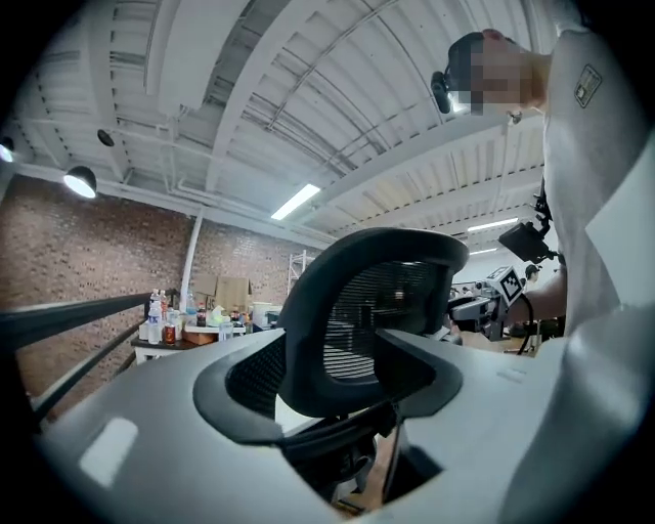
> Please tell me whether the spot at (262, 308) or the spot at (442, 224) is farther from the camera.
The spot at (442, 224).
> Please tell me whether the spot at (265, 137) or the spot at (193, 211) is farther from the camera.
The spot at (193, 211).
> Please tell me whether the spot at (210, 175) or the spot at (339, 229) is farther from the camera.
The spot at (339, 229).
